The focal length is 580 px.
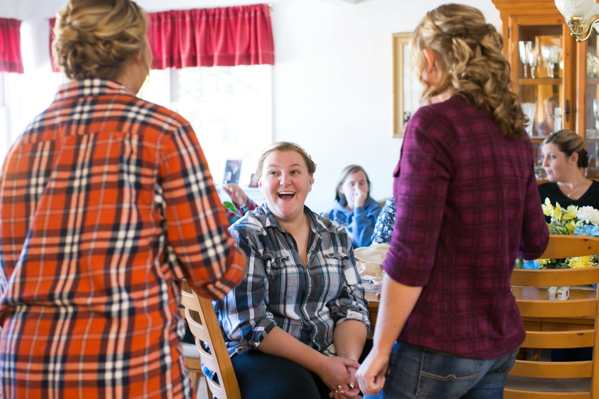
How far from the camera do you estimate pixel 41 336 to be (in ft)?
2.89

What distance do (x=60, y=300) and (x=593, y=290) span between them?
174 cm

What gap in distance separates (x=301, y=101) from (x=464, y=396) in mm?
3655

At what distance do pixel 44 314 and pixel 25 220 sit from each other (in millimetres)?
163

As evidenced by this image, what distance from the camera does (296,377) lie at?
5.22 ft

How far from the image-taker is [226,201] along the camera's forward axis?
14.6 ft

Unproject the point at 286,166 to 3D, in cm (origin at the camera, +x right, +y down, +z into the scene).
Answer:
(-4, -11, 195)

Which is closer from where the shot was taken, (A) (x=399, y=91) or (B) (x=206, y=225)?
(B) (x=206, y=225)

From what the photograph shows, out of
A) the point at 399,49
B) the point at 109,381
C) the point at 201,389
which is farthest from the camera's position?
the point at 399,49

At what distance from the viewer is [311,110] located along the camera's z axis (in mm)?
4527

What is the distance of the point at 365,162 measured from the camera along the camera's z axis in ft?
14.5

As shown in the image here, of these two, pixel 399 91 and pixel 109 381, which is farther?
pixel 399 91

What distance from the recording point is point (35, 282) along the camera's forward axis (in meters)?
0.88

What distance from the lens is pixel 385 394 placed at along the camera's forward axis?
3.53 ft

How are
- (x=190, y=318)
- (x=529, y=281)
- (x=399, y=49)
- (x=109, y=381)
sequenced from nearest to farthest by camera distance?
(x=109, y=381)
(x=529, y=281)
(x=190, y=318)
(x=399, y=49)

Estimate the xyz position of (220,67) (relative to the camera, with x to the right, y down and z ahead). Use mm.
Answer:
(-650, -1086, 4732)

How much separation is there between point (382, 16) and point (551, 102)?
1.36 meters

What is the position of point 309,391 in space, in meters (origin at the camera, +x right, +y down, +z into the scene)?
(0.03, 0.52, 1.57)

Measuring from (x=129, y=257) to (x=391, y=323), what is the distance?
459 millimetres

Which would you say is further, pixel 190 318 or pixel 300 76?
pixel 300 76

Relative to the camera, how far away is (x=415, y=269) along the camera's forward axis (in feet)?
3.21

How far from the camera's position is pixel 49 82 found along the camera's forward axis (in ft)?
16.5

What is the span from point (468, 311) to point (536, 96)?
3.21 metres
